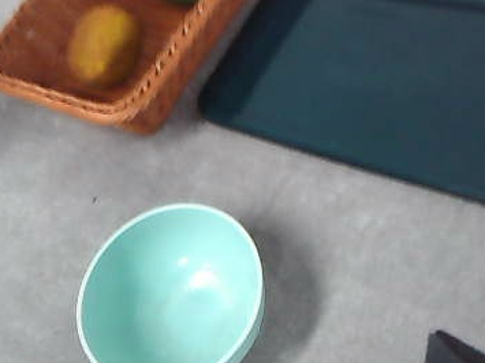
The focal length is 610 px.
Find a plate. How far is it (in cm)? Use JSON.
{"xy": [413, 85], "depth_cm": 44.4}
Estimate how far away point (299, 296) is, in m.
0.399
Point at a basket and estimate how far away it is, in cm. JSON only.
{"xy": [47, 42], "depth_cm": 57.6}
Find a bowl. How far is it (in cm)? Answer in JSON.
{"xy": [170, 295], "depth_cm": 42.3}
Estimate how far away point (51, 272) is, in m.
0.479
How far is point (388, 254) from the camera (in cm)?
39.2
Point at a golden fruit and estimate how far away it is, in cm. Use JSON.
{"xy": [101, 45], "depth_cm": 51.0}
